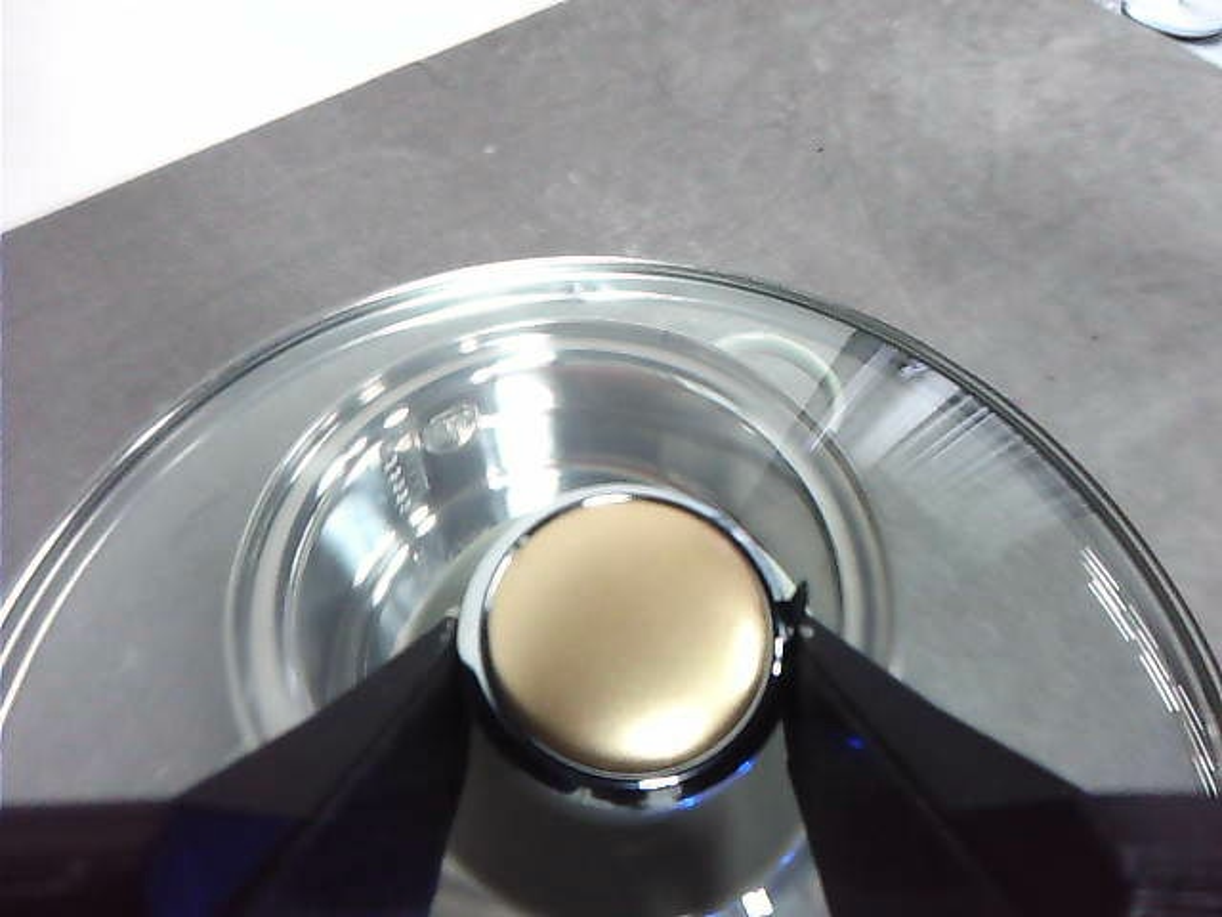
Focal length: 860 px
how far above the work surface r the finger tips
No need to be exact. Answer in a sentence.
I'd estimate 303 mm.
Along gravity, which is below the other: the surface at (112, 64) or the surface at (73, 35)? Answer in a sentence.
It's the surface at (112, 64).
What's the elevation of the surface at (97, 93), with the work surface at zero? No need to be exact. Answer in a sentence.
It's 80 mm up.
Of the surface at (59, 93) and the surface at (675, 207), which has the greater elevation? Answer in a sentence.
It's the surface at (59, 93).
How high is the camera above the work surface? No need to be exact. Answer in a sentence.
It's 428 mm up.
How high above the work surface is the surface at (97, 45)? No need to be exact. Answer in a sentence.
Its height is 109 mm.
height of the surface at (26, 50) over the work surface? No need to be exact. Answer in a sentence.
Its height is 122 mm.
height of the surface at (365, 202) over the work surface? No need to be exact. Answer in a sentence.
Its height is 0 mm.
